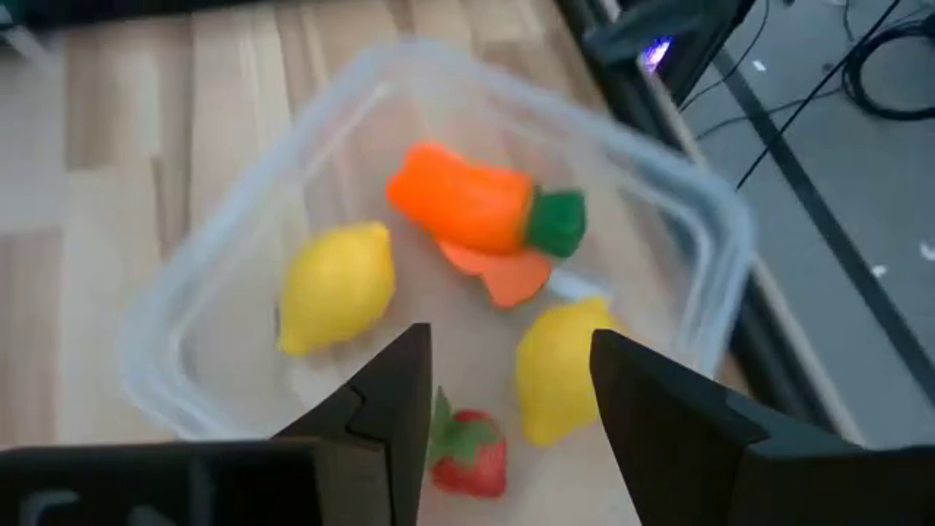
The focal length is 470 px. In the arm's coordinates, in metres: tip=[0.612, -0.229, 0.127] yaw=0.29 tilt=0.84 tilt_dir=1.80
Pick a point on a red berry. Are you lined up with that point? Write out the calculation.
Red berry: at (471, 449)
Going straight down, the gripper lands at: (475, 412)
Gap right in the picture ≈ -0.002 m
Gap up in the picture ≈ -0.014 m
Picture right, in the arm's axes = (cos(yaw), sin(yaw)) = (cos(0.29), sin(0.29)) = (0.958, 0.286)
Picture up, in the arm's axes = (-sin(yaw), cos(yaw)) = (-0.286, 0.958)
Move = gap right × picture right + gap up × picture up = -0.002 × (0.958, 0.286) + (-0.014) × (-0.286, 0.958) = (0.002, -0.014) m
Goal = tip + move = (0.612, -0.229) + (0.002, -0.014) = (0.614, -0.243) m
Length of the move = √(0.002² + (-0.014)²) = 0.014 m
Lined up (within 0.02 m)? 0.014 < 0.02, so yes
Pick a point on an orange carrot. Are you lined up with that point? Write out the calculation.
Orange carrot: at (471, 205)
Going straight down, the gripper lands at: (475, 412)
Gap right in the picture ≈ -0.003 m
Gap up in the picture ≈ 0.084 m
Picture right, in the arm's axes = (cos(yaw), sin(yaw)) = (cos(0.29), sin(0.29)) = (0.958, 0.286)
Picture up, in the arm's axes = (-sin(yaw), cos(yaw)) = (-0.286, 0.958)
Move = gap right × picture right + gap up × picture up = -0.003 × (0.958, 0.286) + 0.084 × (-0.286, 0.958) = (-0.027, 0.080) m
Goal = tip + move = (0.612, -0.229) + (-0.027, 0.080) = (0.585, -0.149) m
Length of the move = √((-0.027)² + 0.080²) = 0.084 m
Lined up (within 0.02 m)? 0.084 ≥ 0.02, so no
